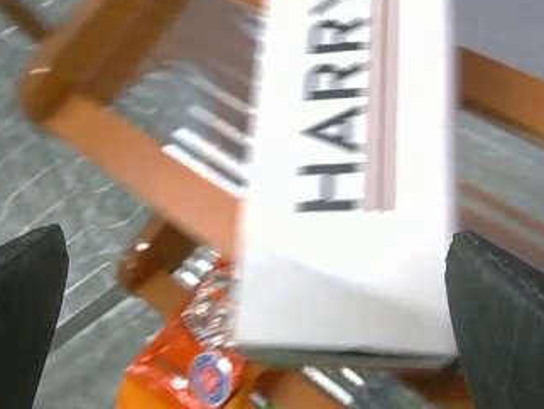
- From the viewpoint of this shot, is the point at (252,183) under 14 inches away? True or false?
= true
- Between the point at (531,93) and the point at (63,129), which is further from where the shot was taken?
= point at (63,129)
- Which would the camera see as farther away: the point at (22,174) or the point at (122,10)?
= point at (22,174)
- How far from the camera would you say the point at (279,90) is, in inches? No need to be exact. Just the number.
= 8
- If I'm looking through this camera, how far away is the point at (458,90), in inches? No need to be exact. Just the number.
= 8
